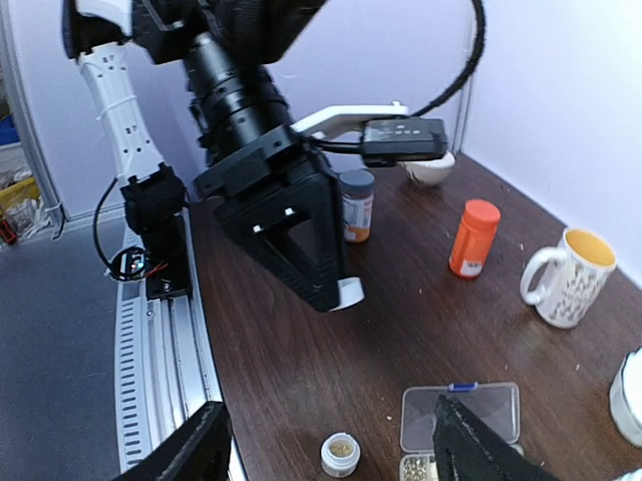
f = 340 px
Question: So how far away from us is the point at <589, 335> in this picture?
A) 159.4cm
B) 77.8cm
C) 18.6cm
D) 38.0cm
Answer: D

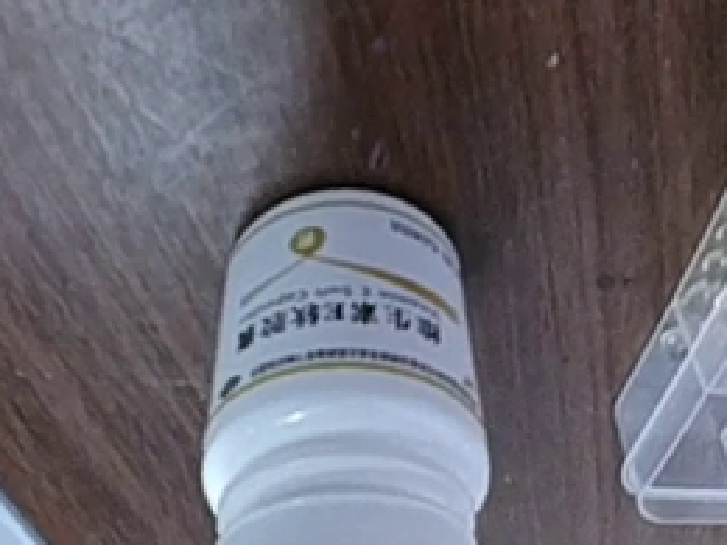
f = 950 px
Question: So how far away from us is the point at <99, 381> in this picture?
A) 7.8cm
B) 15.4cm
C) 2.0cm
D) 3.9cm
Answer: B

